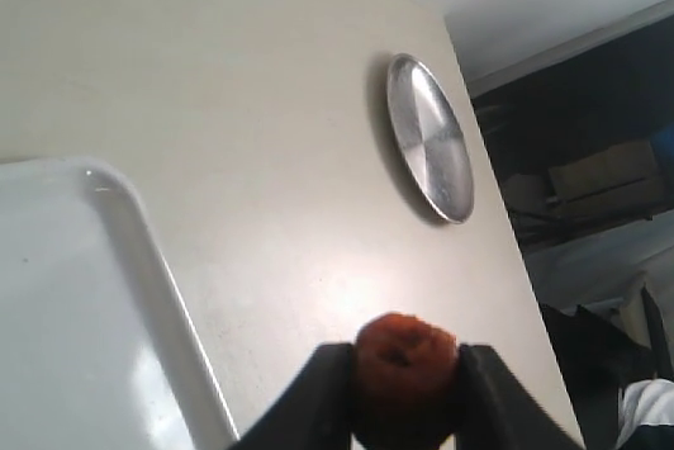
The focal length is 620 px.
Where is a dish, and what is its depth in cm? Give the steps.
Location: (432, 138)
Endpoints: (398, 54), (461, 222)
Span in the image = √((461 - 398)² + (222 - 54)²) = 179 px
Physical span ≈ 19.6 cm
Distance = focal length · physical span / span in the image = 620 · 19.6 / 179 = 67.9 cm
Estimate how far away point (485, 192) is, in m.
0.844
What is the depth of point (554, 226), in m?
2.240
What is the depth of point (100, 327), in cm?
29.0
